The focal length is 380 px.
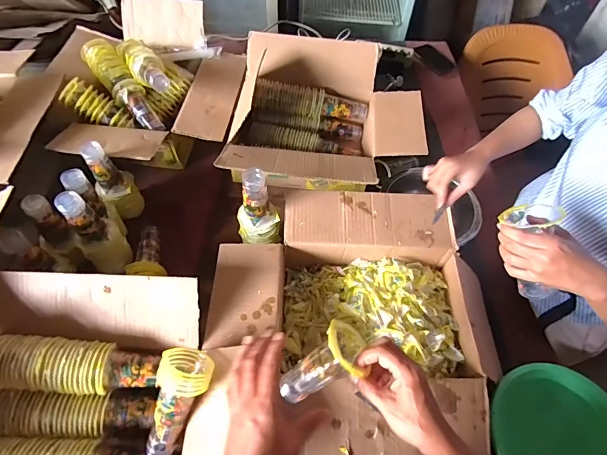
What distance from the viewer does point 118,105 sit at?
90.6 cm

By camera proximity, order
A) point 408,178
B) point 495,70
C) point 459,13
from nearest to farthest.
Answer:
point 408,178, point 495,70, point 459,13

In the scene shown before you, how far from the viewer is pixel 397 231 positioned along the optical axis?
74.1 cm

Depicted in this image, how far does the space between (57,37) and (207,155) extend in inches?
23.98

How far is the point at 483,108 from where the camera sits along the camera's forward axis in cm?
143.0

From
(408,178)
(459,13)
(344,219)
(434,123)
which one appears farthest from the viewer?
(459,13)

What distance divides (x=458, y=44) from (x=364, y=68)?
1055 mm

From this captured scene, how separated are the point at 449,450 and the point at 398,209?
18.03 inches

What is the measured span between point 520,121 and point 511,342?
1.548ft

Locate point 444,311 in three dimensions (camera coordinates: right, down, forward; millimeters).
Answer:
(271, 162, 725)

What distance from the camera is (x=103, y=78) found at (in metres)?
0.919

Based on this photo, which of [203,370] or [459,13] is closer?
[203,370]

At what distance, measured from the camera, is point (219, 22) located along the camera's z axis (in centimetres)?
139.9

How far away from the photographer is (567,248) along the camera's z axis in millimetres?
461

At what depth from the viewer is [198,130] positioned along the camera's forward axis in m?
0.884

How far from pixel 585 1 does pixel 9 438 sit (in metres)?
2.789

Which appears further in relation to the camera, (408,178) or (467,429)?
(408,178)

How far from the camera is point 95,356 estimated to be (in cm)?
55.2

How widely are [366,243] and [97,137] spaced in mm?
637

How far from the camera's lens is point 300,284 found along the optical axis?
0.759m

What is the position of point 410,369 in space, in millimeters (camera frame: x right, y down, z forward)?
(122, 161, 428)

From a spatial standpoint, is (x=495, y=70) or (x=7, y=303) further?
(x=495, y=70)

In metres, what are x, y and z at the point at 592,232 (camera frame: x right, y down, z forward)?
(0.438, 0.008, 0.575)
